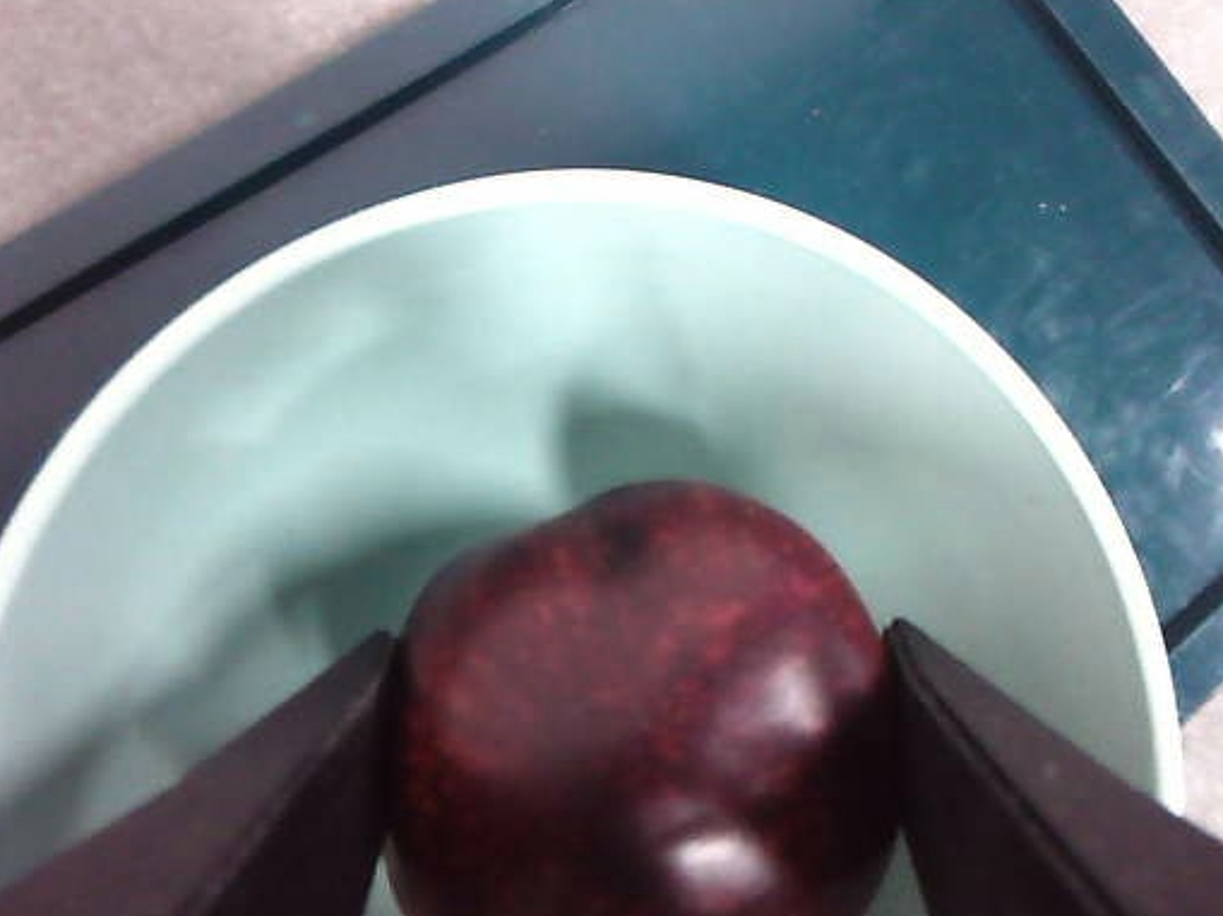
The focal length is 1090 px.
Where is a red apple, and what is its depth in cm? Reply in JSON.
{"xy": [642, 760], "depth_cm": 9.4}
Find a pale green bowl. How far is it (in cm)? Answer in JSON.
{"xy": [472, 357], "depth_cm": 14.1}
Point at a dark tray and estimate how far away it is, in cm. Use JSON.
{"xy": [834, 20], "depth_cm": 19.3}
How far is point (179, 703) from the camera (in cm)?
12.7
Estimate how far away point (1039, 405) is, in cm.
12.2
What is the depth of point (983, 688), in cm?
10.3
